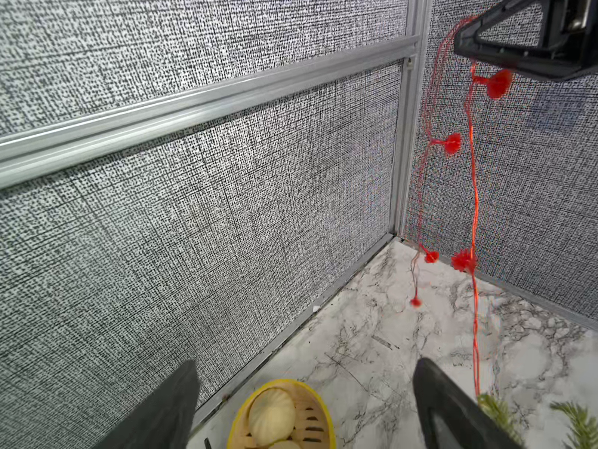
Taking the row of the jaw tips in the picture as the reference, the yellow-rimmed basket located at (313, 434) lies below it.
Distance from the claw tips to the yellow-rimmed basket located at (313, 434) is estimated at 15.5 inches.
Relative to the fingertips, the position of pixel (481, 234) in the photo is higher.
